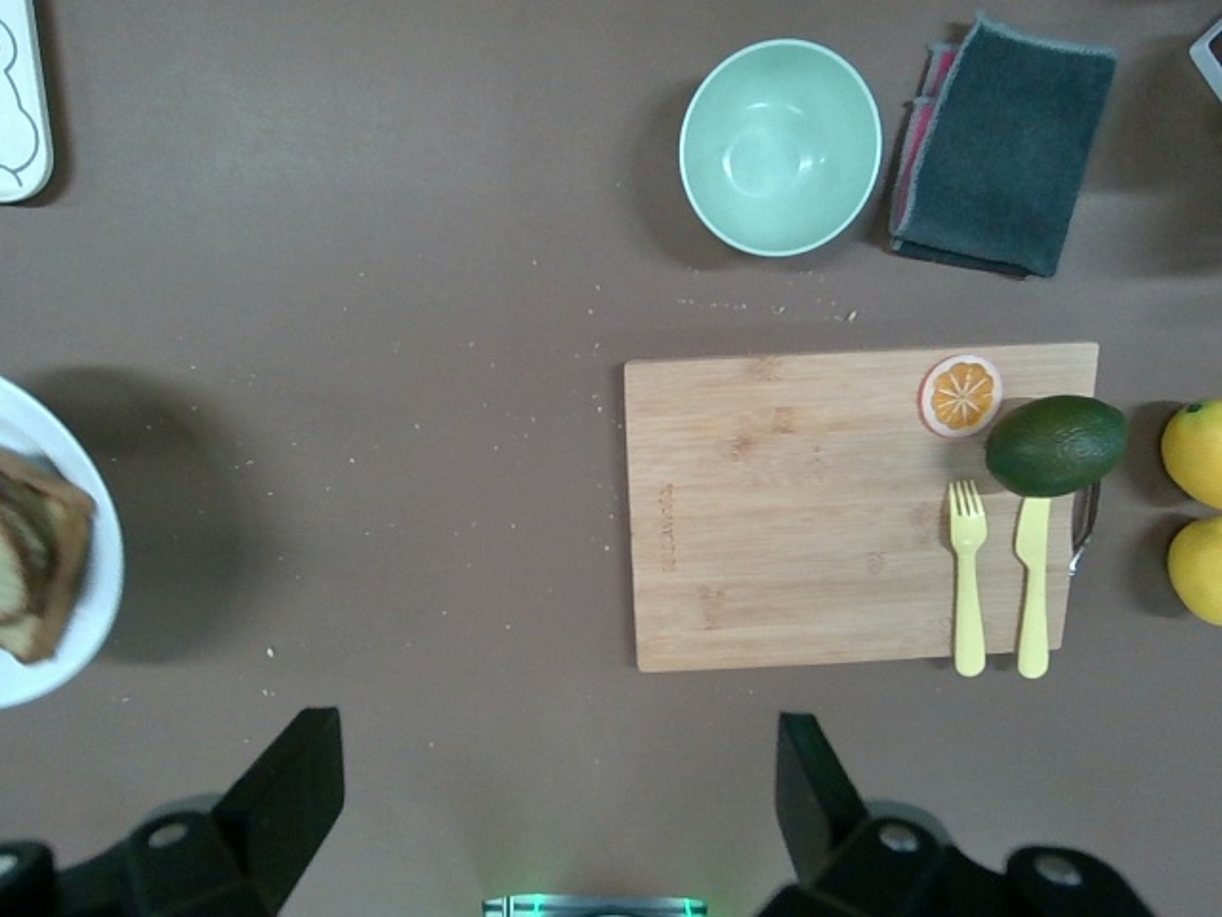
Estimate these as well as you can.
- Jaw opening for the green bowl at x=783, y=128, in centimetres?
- roughly 11.8cm
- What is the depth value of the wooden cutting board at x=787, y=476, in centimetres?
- roughly 52.4cm
